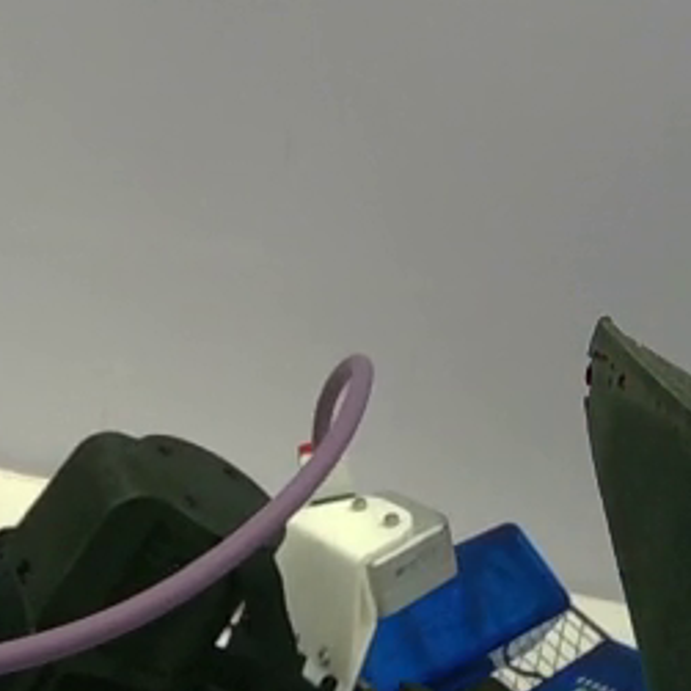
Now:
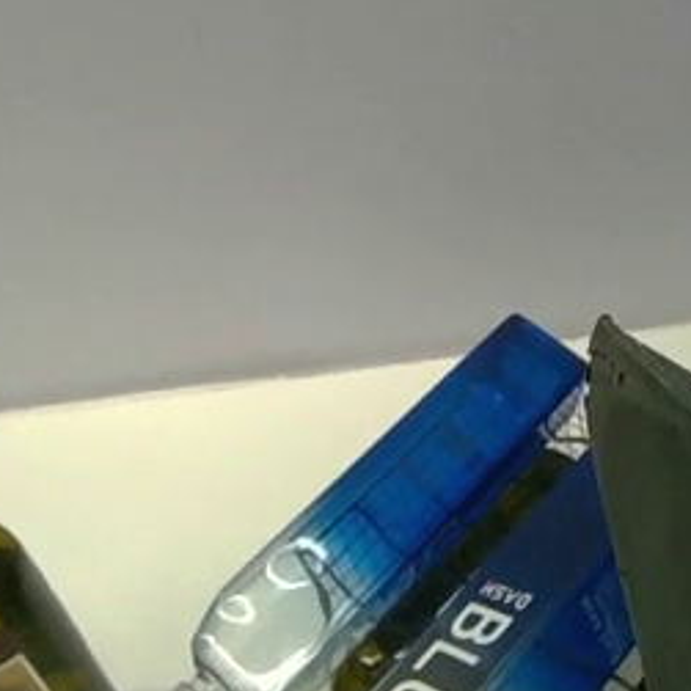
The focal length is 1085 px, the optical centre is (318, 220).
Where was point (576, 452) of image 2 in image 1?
[522, 686]
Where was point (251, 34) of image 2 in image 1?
[334, 174]
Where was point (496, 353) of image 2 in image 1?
[482, 561]
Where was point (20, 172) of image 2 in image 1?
[57, 225]
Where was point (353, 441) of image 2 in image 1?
hidden
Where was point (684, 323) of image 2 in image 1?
hidden
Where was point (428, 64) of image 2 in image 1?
[488, 262]
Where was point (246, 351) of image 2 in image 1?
hidden
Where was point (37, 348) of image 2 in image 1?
out of view
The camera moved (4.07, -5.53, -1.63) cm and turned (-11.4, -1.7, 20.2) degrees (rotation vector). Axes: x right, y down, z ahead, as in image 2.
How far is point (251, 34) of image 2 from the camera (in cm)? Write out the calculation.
Same point in image 1: (334, 174)
Lens distortion: small
With the camera's turn undone = (334, 174) rotated by (11.4, 1.7, -20.2) degrees = (311, -51)
Parallax in y = -51 - 34 = -85 px
Pixels from centre = -51 - 220 = -271 px
Depth = (focal length * move down - pixels from centre * move ahead) / parallax = (1085 * (-5.53) - (-271) * (-1.63)) / (-85) = (-6000.05 - 441.73) / (-85) = -6441.78 / (-85) = 75.8 cm
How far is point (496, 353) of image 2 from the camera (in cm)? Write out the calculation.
Same point in image 1: (482, 561)
Lens distortion: small
With the camera's turn undone = (482, 561) rotated by (11.4, 1.7, -20.2) degrees = (576, 261)
Parallax in y = 261 - 353 = -92 px
Pixels from centre = 261 - 220 = 41 px
Depth = (focal length * move down - pixels from centre * move ahead) / parallax = (1085 * (-5.53) - 41 * (-1.63)) / (-92) = (-6000.05 - (-66.83)) / (-92) = -5933.22 / (-92) = 64.5 cm
